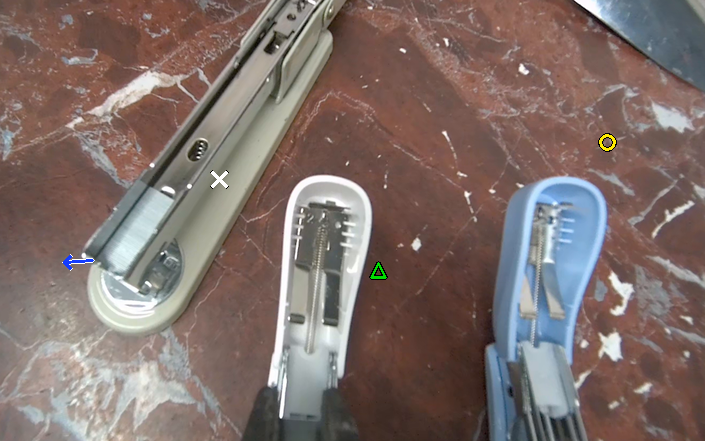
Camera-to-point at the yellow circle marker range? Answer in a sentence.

It's about 19.9 centimetres away.

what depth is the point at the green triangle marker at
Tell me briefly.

Maybe 15.1 centimetres.

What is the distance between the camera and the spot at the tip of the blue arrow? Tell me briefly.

Depth: 12.2 centimetres.

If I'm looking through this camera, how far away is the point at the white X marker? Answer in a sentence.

The camera is 13.5 centimetres from the point at the white X marker.

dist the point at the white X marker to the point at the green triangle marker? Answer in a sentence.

My estimate is 7.3 centimetres.

